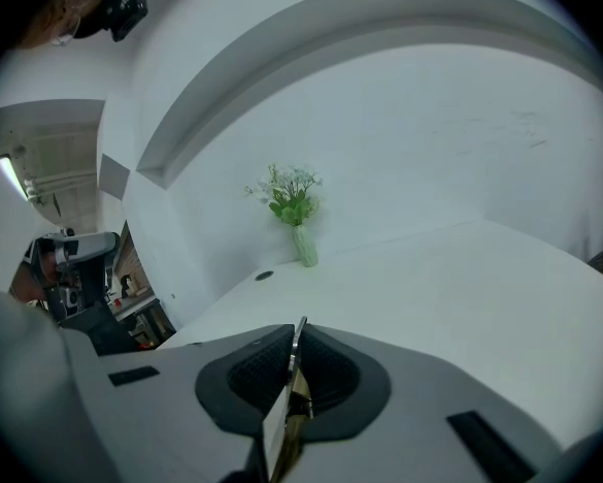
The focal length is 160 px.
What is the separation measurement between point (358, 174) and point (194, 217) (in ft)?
2.56

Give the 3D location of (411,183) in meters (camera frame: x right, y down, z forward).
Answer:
(0.300, -0.162, 0.360)

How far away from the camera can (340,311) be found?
23.8 cm

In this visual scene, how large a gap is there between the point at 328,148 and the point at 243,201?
1.178ft

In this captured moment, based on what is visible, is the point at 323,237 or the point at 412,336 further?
the point at 323,237

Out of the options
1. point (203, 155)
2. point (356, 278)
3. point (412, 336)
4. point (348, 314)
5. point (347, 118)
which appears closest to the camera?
point (412, 336)

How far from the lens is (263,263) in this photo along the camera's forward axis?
2.030 ft

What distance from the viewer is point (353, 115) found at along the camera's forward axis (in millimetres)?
362

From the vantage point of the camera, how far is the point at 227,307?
1.232 ft

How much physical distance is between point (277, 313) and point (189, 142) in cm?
87.1

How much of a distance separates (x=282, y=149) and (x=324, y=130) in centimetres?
14.2

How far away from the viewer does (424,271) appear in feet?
0.79

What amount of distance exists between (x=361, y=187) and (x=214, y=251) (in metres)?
0.70

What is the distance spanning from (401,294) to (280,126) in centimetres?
56.3

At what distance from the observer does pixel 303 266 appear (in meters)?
0.48

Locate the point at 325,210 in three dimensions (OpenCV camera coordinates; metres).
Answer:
(0.073, -0.097, 0.469)

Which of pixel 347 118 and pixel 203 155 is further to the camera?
pixel 203 155

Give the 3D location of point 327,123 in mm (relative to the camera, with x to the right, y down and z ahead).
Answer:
(75, -348, 395)

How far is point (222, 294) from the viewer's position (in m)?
0.80

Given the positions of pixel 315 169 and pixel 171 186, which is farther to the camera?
pixel 171 186

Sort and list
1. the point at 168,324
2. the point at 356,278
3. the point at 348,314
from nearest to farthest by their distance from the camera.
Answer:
the point at 348,314 < the point at 356,278 < the point at 168,324

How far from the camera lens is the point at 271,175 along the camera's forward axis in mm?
335

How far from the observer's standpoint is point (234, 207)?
59.7 cm
